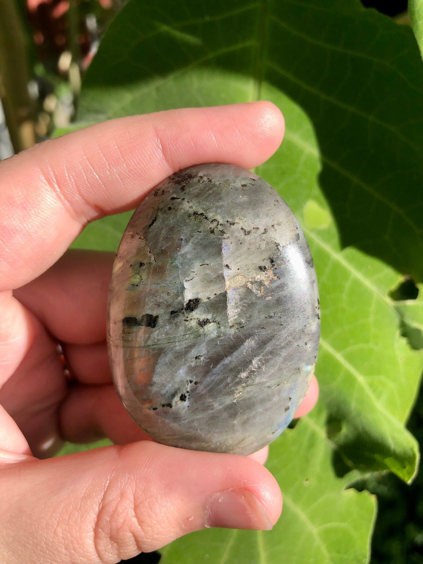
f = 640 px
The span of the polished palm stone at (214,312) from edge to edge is 48 mm.
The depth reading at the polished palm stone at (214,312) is 146 mm.
